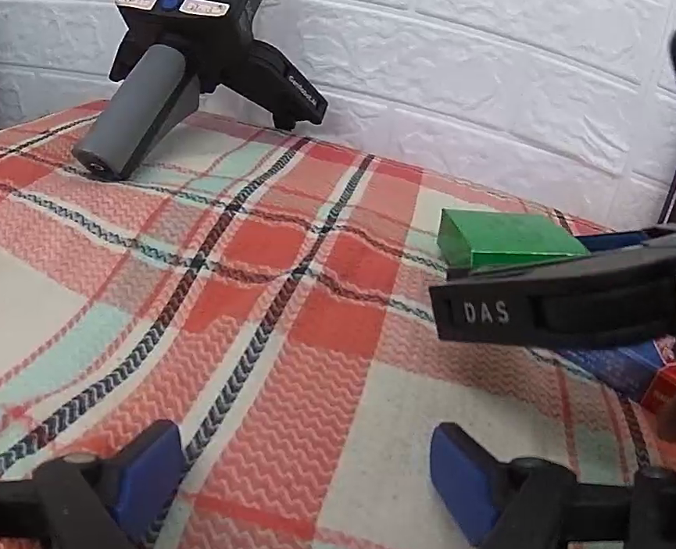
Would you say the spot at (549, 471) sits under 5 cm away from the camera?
no

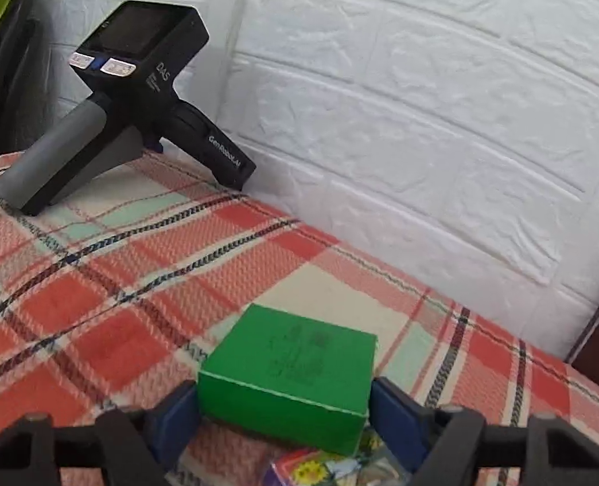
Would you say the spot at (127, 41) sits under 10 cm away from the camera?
no

